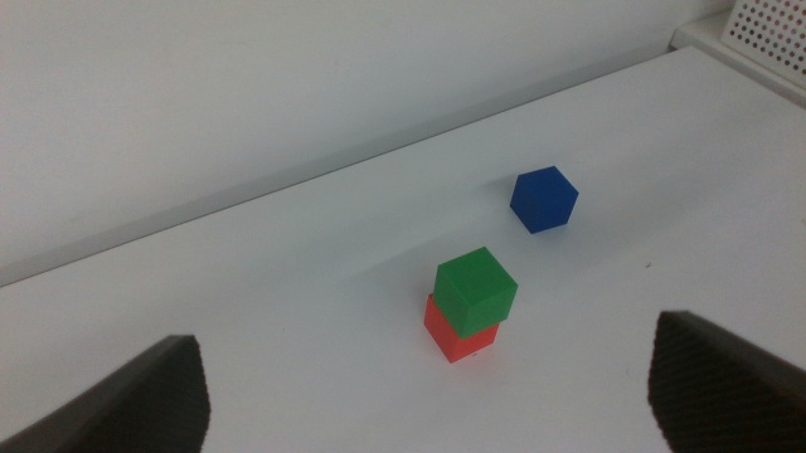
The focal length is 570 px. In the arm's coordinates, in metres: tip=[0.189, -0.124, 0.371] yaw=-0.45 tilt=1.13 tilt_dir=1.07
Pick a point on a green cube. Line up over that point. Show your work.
Green cube: at (474, 287)
Where the gripper would land: below the image
Offset right in the image ≈ 0.079 m
Offset up in the image ≈ 0.220 m
Image right, in the arm's axes = (cos(yaw), sin(yaw)) = (cos(-0.45), sin(-0.45)) = (0.900, -0.435)
Image up, in the arm's axes = (-sin(yaw), cos(yaw)) = (0.435, 0.900)
Move = offset right * image right + offset up * image up = 0.079 * (0.900, -0.435) + 0.220 * (0.435, 0.900) = (0.167, 0.164) m
New position = tip + move = (0.189, -0.124) + (0.167, 0.164) = (0.356, 0.040) m
Length of the move = sqrt(0.167^2 + 0.164^2) = 0.234 m
Lined up before moving (within 0.02 m)? 0.234 >= 0.02, so no
